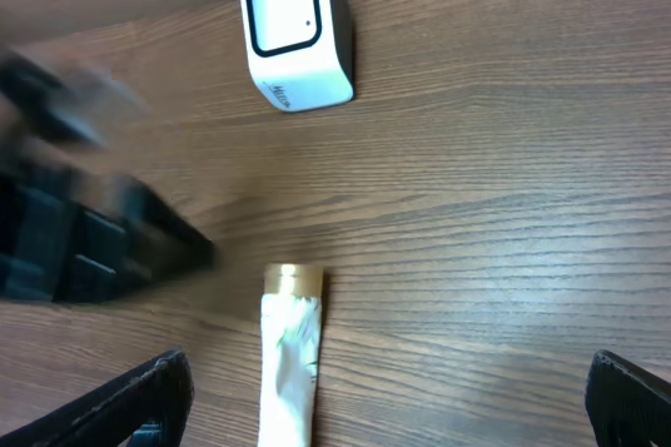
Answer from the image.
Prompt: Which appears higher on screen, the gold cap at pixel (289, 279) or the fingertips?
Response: The gold cap at pixel (289, 279) is higher in the camera image.

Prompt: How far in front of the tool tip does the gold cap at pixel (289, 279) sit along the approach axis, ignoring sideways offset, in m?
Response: Something like 0.207 m.

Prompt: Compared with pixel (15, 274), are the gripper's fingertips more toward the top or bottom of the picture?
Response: The gripper's fingertips are nearer the bottom of the picture than pixel (15, 274).

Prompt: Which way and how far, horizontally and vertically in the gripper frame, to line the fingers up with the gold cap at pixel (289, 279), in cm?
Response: Move 8.1 cm to the left and 10.6 cm down.

